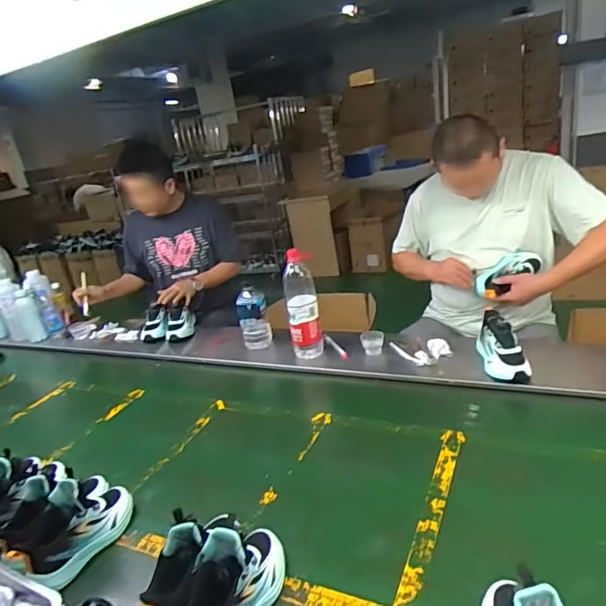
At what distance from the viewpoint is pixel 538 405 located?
101.8 centimetres

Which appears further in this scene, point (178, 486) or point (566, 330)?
point (566, 330)

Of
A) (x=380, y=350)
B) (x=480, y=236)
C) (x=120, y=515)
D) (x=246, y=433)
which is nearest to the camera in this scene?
(x=120, y=515)

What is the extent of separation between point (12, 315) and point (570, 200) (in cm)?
200.8

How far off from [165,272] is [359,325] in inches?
32.83

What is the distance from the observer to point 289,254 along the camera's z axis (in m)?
1.26

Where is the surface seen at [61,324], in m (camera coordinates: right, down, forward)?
(-0.950, 0.084, 1.867)

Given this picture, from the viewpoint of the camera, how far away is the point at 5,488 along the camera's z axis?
85.3cm

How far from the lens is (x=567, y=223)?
52.16 inches

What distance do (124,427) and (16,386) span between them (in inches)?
18.63

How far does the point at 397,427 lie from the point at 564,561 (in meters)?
0.40

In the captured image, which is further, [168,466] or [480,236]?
[480,236]

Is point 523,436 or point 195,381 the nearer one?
point 523,436

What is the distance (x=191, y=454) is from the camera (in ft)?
3.42

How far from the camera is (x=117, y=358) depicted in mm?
1637

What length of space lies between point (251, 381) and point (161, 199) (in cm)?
74.3

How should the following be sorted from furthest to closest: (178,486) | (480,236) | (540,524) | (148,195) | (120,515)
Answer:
(148,195) > (480,236) > (178,486) > (120,515) > (540,524)

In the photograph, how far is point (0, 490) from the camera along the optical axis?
0.85 m

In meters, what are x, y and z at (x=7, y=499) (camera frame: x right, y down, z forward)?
(-0.527, 0.350, 0.845)

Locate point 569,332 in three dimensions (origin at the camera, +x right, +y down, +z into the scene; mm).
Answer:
(936, 105, 1669)

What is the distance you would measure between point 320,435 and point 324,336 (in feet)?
1.33

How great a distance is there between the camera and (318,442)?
1005 millimetres

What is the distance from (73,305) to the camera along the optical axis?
1.80 metres
